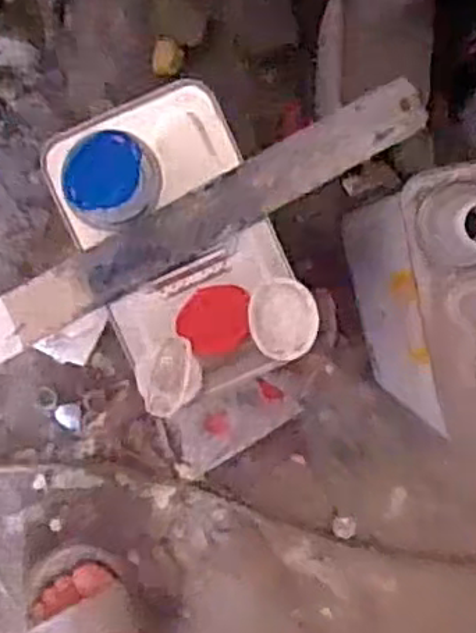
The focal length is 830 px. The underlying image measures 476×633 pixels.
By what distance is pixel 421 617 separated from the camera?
776mm

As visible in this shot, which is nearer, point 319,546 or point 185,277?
point 185,277

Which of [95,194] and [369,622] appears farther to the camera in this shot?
[369,622]

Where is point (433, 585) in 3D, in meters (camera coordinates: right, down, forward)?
(0.185, 0.254, 0.772)

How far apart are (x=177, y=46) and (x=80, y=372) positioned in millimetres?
292

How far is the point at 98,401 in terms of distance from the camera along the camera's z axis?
0.743 metres

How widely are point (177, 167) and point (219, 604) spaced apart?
0.469 meters

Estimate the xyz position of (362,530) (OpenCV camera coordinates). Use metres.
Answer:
(0.117, 0.202, 0.772)

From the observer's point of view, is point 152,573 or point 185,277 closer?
point 185,277

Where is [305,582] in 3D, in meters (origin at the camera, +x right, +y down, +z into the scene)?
(0.064, 0.253, 0.779)

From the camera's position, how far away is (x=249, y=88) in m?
0.734

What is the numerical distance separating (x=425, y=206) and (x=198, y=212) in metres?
0.129

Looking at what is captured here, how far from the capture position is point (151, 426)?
748 millimetres

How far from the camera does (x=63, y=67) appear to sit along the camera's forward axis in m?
0.725

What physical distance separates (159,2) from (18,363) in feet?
1.082

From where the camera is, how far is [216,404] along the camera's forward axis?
0.729 metres

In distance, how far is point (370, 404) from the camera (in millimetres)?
759

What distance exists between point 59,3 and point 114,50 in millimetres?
59

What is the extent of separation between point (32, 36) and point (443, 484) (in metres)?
0.536

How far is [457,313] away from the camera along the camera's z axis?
1.586ft

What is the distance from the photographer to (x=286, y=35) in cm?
71.7
